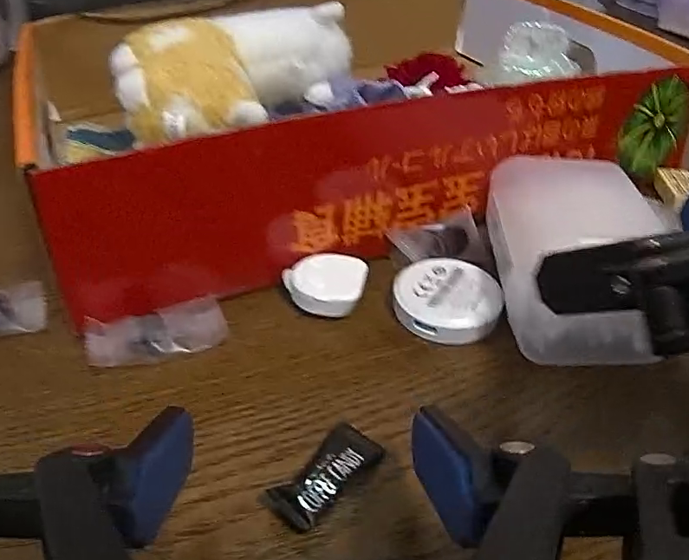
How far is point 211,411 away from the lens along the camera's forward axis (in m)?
0.20

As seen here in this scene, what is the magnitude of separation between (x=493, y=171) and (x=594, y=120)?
61 mm

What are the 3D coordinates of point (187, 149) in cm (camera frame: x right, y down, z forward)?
(-5.1, -4.3, 20.4)

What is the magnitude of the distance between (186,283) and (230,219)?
0.03 meters

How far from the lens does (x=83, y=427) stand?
0.19 m

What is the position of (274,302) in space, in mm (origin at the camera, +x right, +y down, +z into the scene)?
(-27, 9, 246)

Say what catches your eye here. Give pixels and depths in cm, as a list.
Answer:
- black candy bar (326, 476): 17.4 cm

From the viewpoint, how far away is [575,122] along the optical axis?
27.3 cm

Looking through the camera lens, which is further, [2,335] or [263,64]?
[263,64]

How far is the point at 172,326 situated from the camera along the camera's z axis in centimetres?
22.4

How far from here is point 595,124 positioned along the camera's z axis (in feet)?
0.92

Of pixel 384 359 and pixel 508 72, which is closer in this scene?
pixel 384 359

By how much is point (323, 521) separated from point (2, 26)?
0.54 m

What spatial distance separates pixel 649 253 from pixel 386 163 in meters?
0.12

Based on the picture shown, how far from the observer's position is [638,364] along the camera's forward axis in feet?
0.72

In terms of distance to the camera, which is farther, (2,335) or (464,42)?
(464,42)

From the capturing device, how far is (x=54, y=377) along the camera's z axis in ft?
0.69

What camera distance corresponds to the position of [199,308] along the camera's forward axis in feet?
0.77
